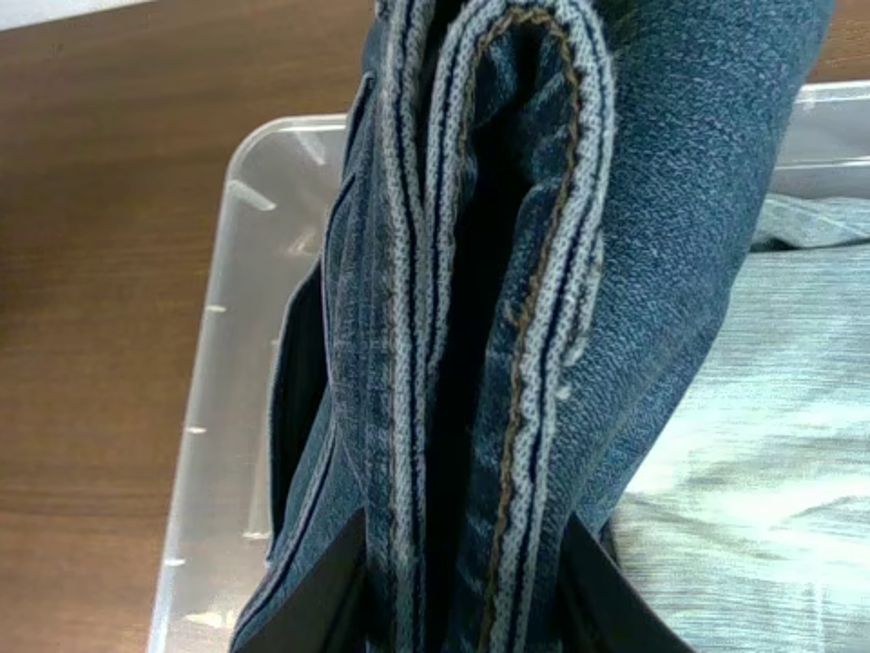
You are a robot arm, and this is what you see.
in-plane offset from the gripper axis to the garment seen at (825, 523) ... right: 151mm and down: 111mm
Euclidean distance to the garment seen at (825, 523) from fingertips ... 220mm
